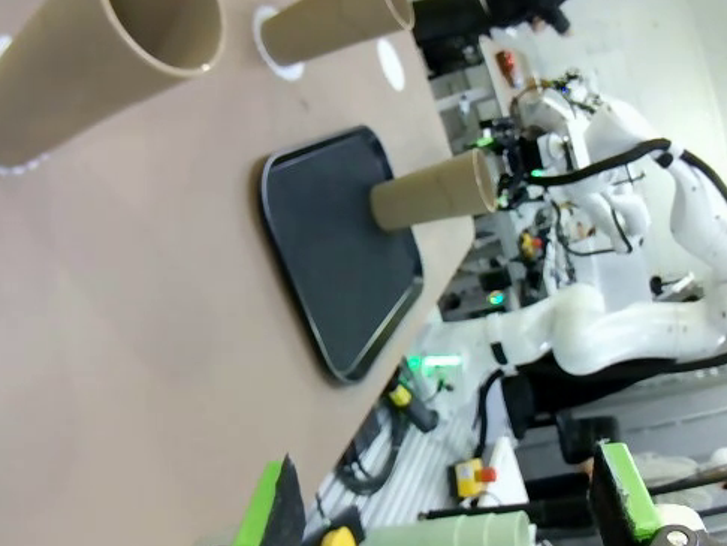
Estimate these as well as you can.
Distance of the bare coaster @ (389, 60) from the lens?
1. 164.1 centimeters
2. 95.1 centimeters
2
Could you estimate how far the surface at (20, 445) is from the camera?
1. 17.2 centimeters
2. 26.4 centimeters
2
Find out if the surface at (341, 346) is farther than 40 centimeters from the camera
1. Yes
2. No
1
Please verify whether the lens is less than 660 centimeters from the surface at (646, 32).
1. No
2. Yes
2
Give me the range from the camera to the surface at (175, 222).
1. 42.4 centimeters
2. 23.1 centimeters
1
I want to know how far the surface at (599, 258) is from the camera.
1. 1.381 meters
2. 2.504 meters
2
